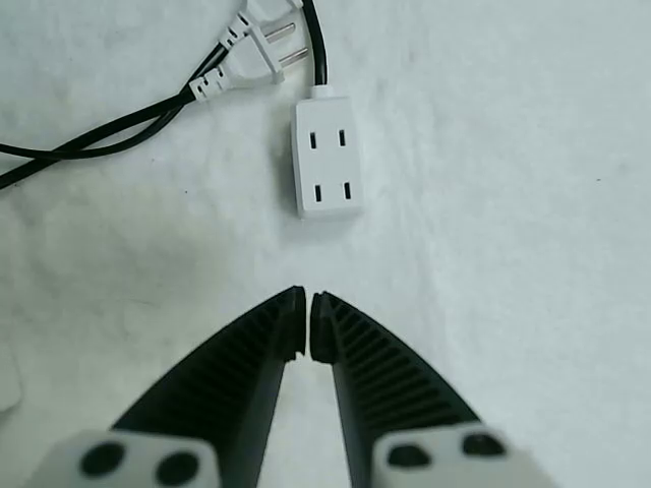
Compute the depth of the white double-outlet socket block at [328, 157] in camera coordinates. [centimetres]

18.7 centimetres

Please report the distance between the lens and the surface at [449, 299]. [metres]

0.207 metres

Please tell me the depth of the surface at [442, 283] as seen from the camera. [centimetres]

20.7 centimetres

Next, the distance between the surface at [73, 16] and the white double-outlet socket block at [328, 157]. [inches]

5.3 inches

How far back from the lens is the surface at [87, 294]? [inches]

8.0 inches

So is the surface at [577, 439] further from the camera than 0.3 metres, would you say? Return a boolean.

false

